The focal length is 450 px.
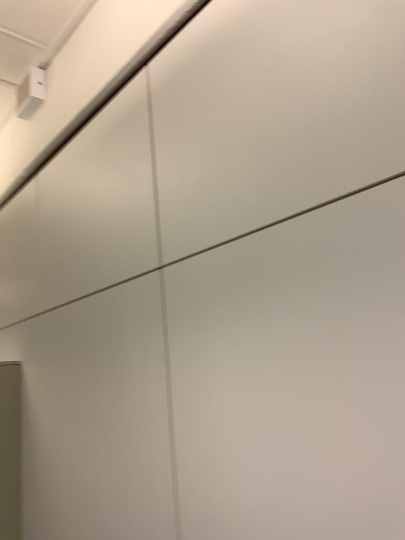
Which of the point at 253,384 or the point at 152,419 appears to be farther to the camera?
the point at 152,419

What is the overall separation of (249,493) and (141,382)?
0.61 m

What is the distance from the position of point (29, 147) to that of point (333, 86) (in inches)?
91.6

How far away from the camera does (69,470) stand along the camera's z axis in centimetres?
207

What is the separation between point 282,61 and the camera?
1285 mm

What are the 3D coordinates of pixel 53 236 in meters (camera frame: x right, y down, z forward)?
(-0.82, -0.15, 2.47)

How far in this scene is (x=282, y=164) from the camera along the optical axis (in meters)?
1.25

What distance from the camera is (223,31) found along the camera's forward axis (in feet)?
4.92

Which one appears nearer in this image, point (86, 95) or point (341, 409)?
point (341, 409)

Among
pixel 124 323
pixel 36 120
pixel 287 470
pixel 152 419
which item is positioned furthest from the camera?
pixel 36 120

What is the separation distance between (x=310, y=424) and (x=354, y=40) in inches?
37.2

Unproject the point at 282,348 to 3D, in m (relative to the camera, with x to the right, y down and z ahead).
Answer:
(0.21, 0.22, 1.17)

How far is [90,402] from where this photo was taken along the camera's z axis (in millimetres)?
1977

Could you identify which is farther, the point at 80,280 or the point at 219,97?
the point at 80,280

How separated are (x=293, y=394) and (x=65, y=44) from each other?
2.24 m

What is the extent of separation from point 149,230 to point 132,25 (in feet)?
3.06

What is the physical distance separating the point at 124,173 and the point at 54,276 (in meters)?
0.80

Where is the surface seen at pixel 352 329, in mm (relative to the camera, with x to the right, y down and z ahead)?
(345, 149, 1032)

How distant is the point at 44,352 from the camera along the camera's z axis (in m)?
2.42

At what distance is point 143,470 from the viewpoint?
1623 millimetres

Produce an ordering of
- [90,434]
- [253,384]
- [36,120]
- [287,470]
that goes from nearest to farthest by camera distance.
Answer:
[287,470] → [253,384] → [90,434] → [36,120]

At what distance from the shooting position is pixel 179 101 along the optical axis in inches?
65.6

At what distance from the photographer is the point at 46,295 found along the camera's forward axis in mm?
2473
